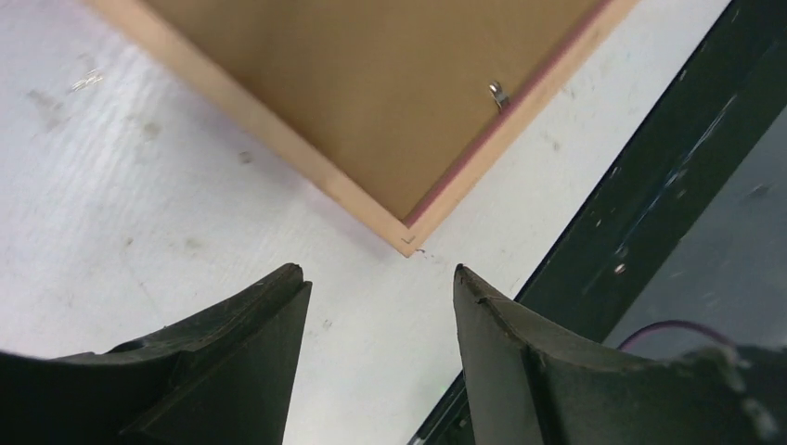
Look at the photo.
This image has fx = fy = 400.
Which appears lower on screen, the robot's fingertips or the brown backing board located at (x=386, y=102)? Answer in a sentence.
The robot's fingertips are lower in the picture.
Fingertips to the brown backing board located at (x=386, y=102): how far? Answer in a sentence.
I'd put it at 122mm.
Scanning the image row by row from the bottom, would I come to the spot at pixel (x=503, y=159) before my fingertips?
No.
